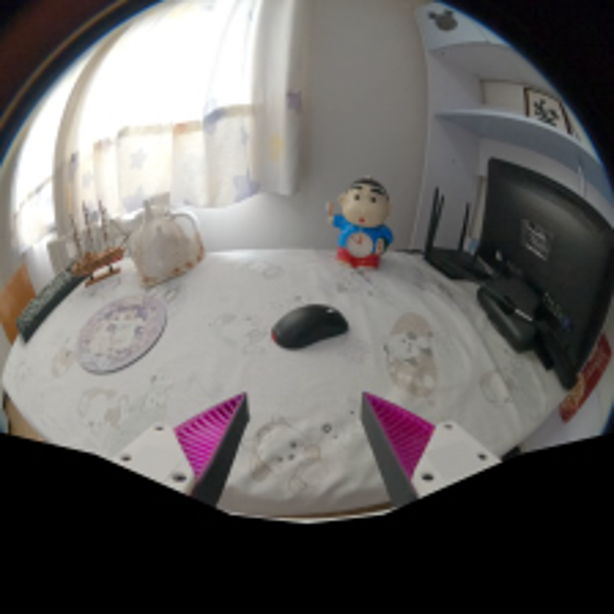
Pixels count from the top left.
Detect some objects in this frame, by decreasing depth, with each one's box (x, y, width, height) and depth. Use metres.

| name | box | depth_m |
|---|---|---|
| cartoon boy figurine | [329, 178, 66, 91] | 0.537 |
| black computer mouse | [271, 304, 77, 44] | 0.377 |
| round patterned placemat | [77, 296, 90, 77] | 0.348 |

